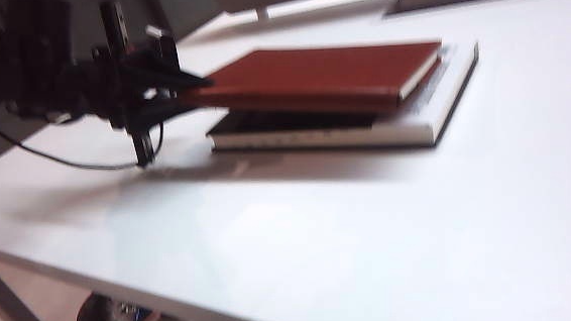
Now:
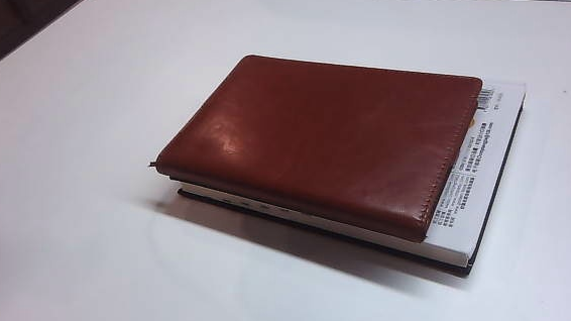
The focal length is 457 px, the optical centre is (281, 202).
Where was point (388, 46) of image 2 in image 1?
hidden
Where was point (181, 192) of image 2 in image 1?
[215, 151]
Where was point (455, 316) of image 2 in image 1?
[428, 171]
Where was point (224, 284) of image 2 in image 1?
[249, 191]
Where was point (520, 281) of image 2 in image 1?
[477, 144]
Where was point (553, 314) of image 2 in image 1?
[503, 155]
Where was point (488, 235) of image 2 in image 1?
[453, 127]
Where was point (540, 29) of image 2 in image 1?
[493, 19]
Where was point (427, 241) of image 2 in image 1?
[401, 125]
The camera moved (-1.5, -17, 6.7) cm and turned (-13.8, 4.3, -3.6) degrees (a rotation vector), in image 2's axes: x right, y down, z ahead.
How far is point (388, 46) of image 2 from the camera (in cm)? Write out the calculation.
In image 1: hidden, so can't triangulate
Depth ≈ 48.0 cm
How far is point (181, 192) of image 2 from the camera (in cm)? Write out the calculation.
In image 1: (215, 151)
Lens distortion: small
Without the rotation = (215, 151) rotated by (13.8, -4.3, 3.6) degrees = (182, 27)
Shift in y = 27 - 192 = -165 px
Pixels from centre = 27 - 202 = -175 px
Depth = (focal length · move down - pixels from centre · move ahead) / shift = (457 · (-17) - (-175) · 6.7) / (-165) = (-7769 - (-1172.5)) / (-165) = -6596.5 / (-165) = 40.0 cm
